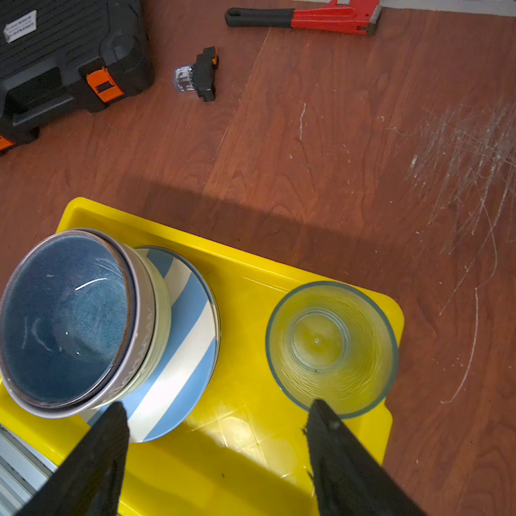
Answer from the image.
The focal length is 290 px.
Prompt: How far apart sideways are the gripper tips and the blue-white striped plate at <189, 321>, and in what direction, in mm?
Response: left 28

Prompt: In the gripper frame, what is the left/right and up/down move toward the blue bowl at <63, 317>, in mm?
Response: left 160, down 111

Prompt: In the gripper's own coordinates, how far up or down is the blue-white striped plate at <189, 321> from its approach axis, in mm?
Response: down 127

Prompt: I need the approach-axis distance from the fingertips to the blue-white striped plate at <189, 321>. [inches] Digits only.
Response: 7.8

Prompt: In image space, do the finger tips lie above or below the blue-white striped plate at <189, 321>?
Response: below

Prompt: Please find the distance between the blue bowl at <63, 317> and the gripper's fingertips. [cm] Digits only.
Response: 27.0

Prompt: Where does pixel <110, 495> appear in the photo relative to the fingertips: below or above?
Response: below

